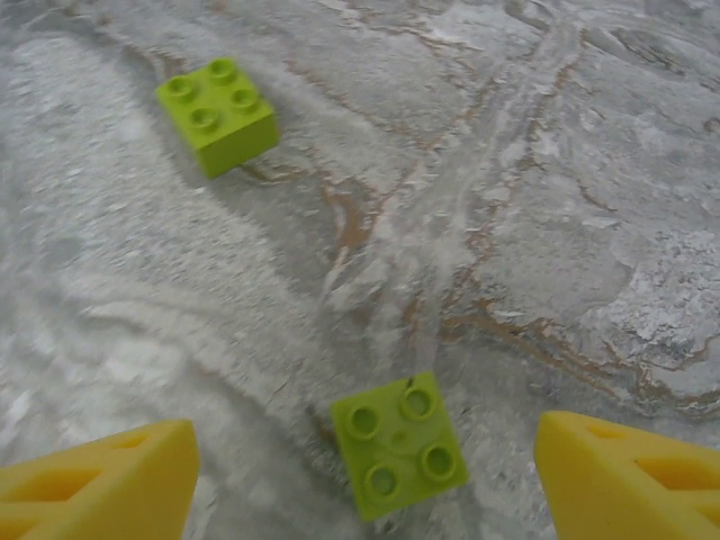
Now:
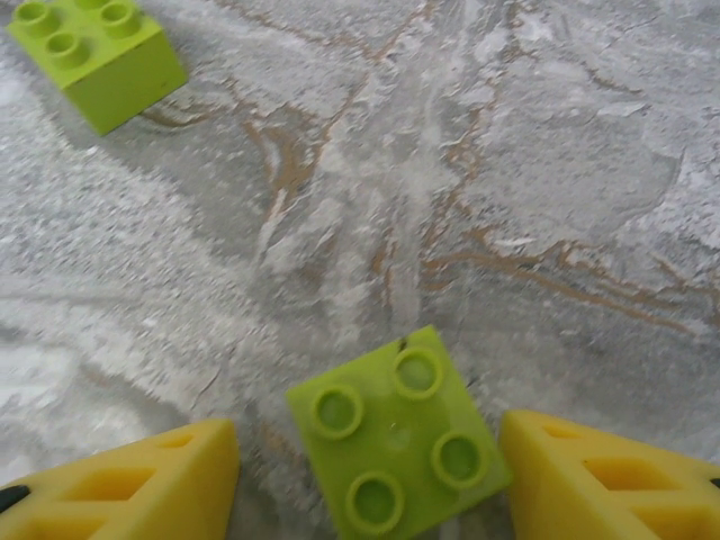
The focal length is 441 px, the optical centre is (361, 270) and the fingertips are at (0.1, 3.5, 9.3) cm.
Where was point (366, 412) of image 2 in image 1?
[383, 424]
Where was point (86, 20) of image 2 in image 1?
[215, 95]
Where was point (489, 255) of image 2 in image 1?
[489, 321]
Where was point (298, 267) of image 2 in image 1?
[352, 309]
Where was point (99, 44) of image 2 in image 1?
[225, 117]
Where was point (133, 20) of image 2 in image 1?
[254, 104]
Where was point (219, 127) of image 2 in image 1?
[301, 187]
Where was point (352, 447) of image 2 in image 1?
[372, 445]
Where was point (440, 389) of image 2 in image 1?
[432, 416]
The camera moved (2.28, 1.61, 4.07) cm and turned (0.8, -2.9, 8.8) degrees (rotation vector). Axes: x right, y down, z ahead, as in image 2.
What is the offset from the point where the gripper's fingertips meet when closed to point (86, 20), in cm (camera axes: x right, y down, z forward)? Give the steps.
Match in image 1: (215, 95)
Lens distortion: small
Without the rotation = (215, 95) rotated by (-0.8, 2.9, -8.8) degrees = (216, 127)
Disparity in x = 216 − 86 = 130 px
Pixels from centre = 216 − 361 = -145 px
Depth = (focal length × move right − pixels from centre × move ahead) / disparity = (441 × 2.28 − (-145) × 4.07) / 130 = (1005.48 − (-590.15)) / 130 = 1595.63 / 130 = 12.3 cm
Right of the camera ≈ -7.8 cm
Down from the camera ≈ -7.1 cm
Offset = (right, down, depth) − fingertips = (-7.8, -7.1, 12.3) − (0.1, 3.5, 9.3) = (-7.9, -10.6, 3.0) cm
Would the fingertips close on that exact spot? no
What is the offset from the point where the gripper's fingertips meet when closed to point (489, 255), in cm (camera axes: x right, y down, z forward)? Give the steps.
Match in image 1: (489, 321)
Lens distortion: small
Without the rotation = (489, 321) rotated by (-0.8, 2.9, -8.8) degrees = (521, 306)
Disparity in y = 306 − 255 = 51 px
Pixels from centre = 306 − 270 = 36 px
Depth = (focal length × move down − pixels from centre × move ahead) / disparity = (441 × 1.61 − 36 × 4.07) / 51 = (710.01 − 146.52) / 51 = 563.49 / 51 = 11.0 cm
Right of the camera = (x − centre x) × depth / focal length = (489 − 361) × 11.0 / 441 = 3.2 cm
Down from the camera = (y − centre y) × depth / focal length = (255 − 270) × 11.0 / 441 = -0.4 cm
Offset = (right, down, depth) − fingertips = (3.2, -0.4, 11.0) − (0.1, 3.5, 9.3) = (3.1, -3.9, 1.7) cm
Would the fingertips close on that exact spot? no
